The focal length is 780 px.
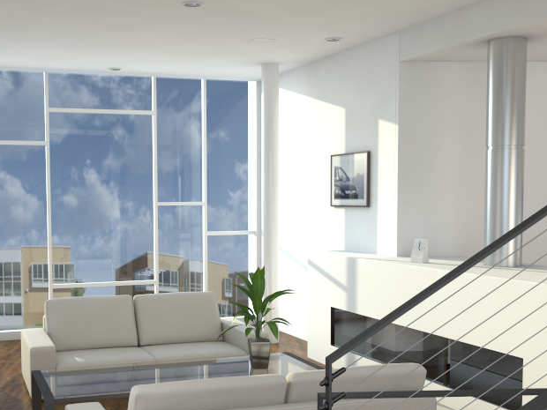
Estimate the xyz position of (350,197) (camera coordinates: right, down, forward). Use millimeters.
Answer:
(593, -51, 6151)

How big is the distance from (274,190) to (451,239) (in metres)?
1.70

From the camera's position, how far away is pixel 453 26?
5038mm

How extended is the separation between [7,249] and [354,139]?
10.5 feet

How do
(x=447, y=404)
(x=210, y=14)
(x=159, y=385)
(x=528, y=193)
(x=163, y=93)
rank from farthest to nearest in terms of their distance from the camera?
(x=163, y=93)
(x=528, y=193)
(x=210, y=14)
(x=447, y=404)
(x=159, y=385)

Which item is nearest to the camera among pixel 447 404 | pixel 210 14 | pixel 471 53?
pixel 447 404

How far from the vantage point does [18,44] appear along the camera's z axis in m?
5.70

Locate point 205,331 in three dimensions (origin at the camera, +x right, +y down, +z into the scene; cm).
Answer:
(-50, 92, 564)

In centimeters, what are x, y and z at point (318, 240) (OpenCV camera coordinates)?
(37, 30, 669)

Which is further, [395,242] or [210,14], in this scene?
[395,242]

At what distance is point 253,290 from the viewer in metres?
4.46

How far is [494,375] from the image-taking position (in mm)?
4198

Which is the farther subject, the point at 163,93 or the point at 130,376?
the point at 163,93

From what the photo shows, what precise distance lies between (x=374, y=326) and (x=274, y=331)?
2.26 meters

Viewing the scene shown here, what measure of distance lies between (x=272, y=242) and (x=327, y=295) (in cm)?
103

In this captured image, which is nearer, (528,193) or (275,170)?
(528,193)

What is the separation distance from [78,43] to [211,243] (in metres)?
2.62

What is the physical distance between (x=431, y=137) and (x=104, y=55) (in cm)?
263

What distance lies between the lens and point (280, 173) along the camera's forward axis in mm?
7389

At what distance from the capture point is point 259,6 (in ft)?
15.6

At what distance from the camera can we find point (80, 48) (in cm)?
589

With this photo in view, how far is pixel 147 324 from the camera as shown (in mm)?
5507

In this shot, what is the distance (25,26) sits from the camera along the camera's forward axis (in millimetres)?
5102
